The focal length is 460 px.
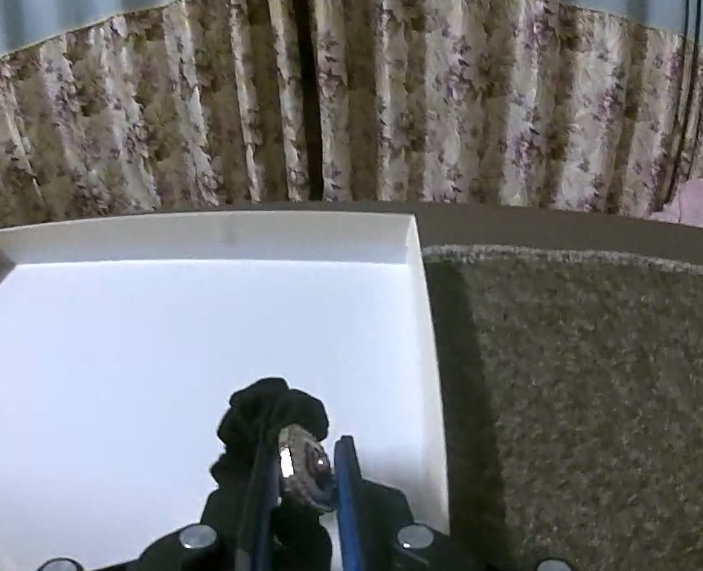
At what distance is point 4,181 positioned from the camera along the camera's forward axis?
1240 mm

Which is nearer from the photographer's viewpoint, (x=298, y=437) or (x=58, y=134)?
(x=298, y=437)

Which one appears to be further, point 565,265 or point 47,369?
point 565,265

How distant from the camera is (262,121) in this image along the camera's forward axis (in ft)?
4.248

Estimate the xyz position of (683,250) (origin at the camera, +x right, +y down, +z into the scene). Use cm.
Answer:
(29.7, -3.9, 33.1)

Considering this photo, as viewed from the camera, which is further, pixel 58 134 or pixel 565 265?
pixel 58 134

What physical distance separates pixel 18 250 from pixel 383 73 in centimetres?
116.3

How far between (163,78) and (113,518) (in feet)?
4.550

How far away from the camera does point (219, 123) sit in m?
1.290

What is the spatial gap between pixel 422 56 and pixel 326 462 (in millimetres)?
1339

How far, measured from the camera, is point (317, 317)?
24.7 centimetres

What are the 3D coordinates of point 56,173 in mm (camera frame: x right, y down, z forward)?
(-1037, -431, 1365)

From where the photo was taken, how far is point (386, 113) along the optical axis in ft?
4.258

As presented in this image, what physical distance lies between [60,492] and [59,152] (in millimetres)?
1583

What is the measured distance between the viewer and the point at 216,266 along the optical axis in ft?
0.936

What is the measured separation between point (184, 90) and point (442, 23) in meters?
0.776

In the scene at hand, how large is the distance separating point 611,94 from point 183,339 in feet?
4.819

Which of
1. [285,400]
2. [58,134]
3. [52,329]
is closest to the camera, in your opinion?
[285,400]

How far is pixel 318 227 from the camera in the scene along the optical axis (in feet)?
0.906

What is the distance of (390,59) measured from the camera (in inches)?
47.43

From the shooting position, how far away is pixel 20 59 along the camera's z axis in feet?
3.609

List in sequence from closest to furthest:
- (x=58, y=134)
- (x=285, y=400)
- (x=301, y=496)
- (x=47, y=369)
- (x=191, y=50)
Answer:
(x=301, y=496)
(x=285, y=400)
(x=47, y=369)
(x=191, y=50)
(x=58, y=134)

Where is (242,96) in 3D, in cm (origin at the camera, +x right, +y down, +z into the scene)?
(-30.5, -56.0, 123.8)
